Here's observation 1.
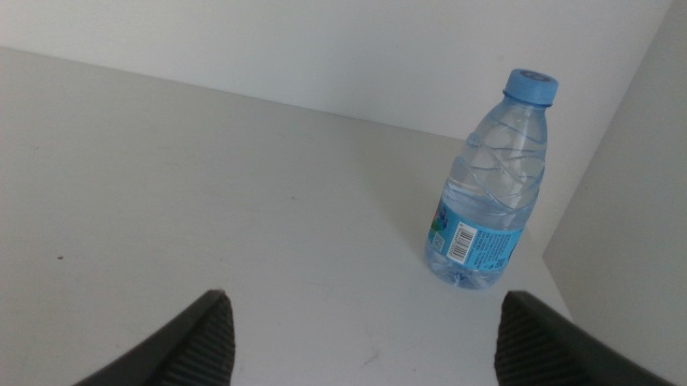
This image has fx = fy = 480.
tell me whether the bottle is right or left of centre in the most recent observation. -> right
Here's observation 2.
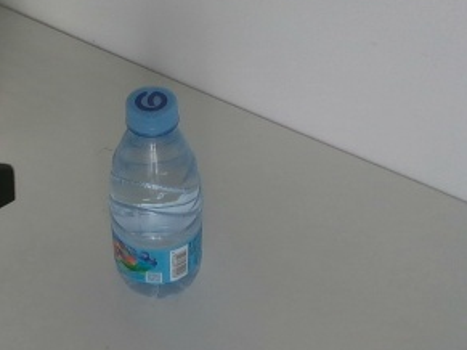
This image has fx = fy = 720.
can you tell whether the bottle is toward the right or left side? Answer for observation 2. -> left
